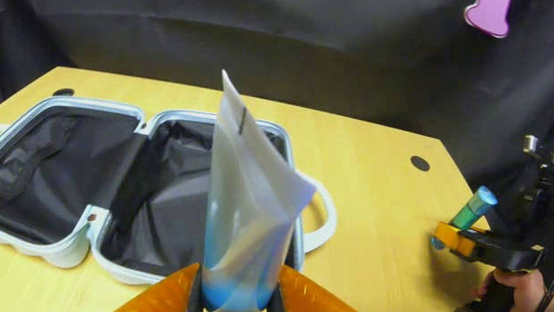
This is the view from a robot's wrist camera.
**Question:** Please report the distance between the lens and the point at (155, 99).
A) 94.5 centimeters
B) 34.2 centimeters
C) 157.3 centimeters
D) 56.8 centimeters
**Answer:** D)

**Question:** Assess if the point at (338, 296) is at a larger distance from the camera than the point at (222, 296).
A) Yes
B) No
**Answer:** A)

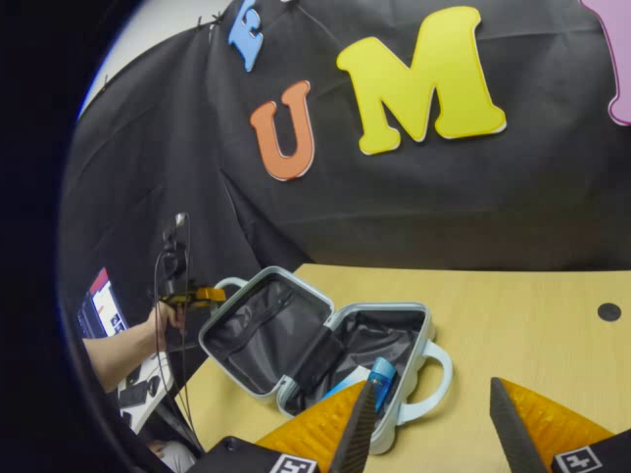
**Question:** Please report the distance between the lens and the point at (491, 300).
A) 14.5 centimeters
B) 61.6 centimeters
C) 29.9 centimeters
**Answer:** B)

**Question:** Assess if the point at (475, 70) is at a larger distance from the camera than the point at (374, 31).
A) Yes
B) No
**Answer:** B)

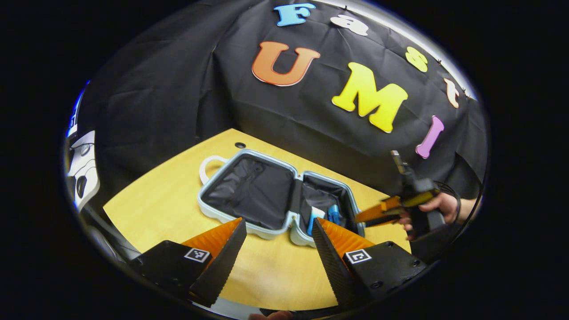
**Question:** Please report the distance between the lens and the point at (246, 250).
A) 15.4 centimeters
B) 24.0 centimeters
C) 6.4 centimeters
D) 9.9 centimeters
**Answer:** B)

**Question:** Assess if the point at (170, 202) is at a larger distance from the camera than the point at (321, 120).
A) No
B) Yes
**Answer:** A)

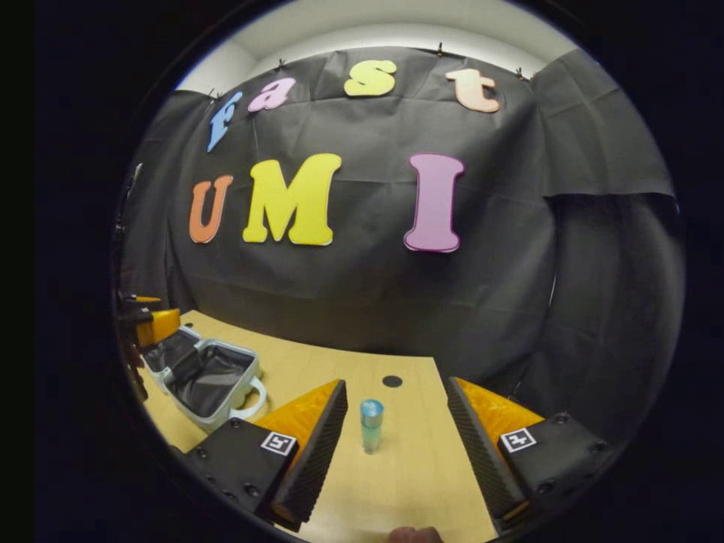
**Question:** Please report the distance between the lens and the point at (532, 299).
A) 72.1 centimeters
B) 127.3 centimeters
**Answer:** A)

